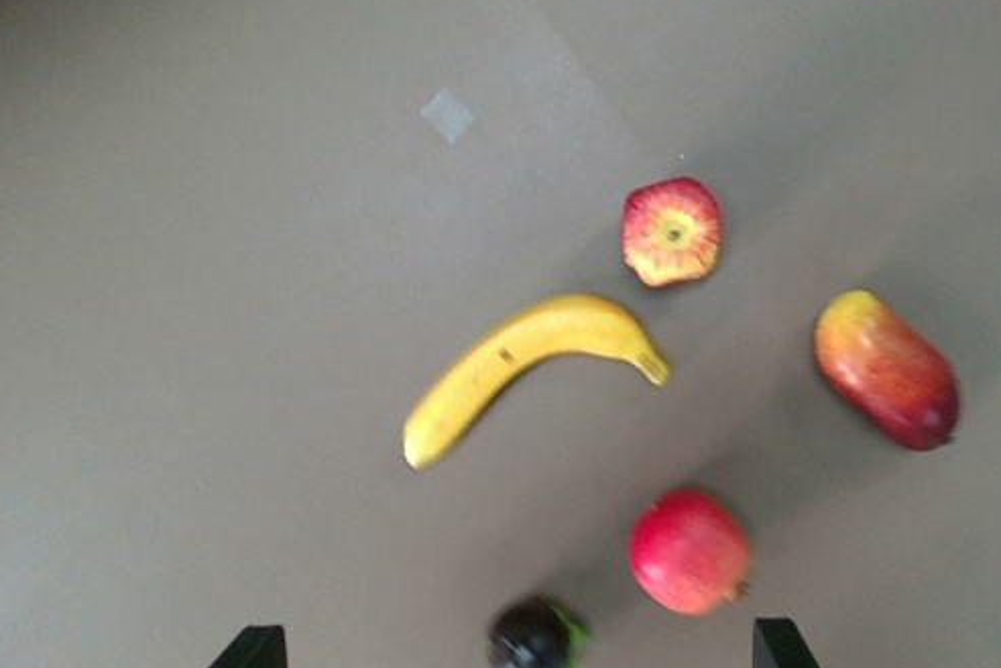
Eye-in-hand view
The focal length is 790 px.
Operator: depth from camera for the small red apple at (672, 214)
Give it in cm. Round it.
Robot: It's roughly 48 cm from the lens.
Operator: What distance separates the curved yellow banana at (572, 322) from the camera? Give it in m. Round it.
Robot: Around 0.53 m.
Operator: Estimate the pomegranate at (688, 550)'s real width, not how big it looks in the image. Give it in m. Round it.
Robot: I'd put it at 0.08 m.
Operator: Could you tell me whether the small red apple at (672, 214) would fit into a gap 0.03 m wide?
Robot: No.
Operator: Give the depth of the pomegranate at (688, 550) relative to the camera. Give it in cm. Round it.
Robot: Maybe 50 cm.
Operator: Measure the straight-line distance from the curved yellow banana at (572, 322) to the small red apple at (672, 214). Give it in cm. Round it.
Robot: About 10 cm apart.
